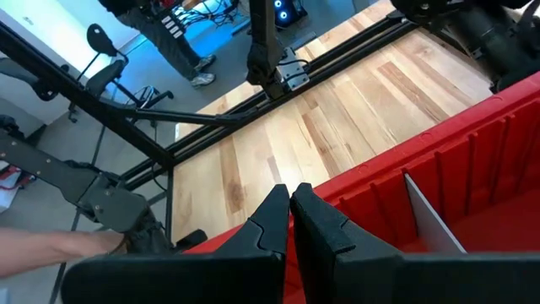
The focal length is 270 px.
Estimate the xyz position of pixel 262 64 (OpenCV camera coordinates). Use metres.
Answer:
(-0.011, -0.185, 0.596)

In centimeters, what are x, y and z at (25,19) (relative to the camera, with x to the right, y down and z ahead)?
(-306.7, -164.5, 343.8)

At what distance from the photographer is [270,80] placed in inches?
25.67

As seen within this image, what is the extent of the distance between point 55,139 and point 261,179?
4.624m

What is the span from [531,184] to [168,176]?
0.742 m

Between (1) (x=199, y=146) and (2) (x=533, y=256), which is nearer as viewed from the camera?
(2) (x=533, y=256)

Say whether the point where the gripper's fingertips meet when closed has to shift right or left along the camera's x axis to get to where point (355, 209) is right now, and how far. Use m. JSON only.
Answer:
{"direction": "right", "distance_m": 0.075}

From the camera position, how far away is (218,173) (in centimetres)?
67.4

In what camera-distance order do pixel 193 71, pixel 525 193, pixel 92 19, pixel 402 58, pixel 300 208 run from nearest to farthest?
pixel 300 208
pixel 525 193
pixel 402 58
pixel 193 71
pixel 92 19

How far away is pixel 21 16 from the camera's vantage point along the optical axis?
340.9 cm

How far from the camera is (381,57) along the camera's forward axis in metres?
0.632

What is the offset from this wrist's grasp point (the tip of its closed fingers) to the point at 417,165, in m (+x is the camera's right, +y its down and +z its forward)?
(0.125, -0.004, 0.138)

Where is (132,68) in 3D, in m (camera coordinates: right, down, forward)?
(-2.035, -1.222, 4.107)

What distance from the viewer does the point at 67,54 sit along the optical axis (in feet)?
12.373

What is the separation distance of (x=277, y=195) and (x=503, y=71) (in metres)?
0.397

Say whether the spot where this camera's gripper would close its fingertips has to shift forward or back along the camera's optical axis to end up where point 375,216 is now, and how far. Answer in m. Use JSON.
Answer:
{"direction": "forward", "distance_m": 0.175}

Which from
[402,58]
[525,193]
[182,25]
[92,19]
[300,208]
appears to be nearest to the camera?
[300,208]

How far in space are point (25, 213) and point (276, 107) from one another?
3830mm

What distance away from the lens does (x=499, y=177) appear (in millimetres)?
301

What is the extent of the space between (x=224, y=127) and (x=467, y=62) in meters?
0.553

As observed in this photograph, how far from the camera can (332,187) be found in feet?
0.845

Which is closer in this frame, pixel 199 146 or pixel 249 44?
pixel 199 146

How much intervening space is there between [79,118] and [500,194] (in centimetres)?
480.4

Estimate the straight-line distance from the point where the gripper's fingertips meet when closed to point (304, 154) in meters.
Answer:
0.474

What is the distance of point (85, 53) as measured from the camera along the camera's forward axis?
3.838 m

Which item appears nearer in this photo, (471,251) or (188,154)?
(471,251)

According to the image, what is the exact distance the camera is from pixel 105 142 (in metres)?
3.171
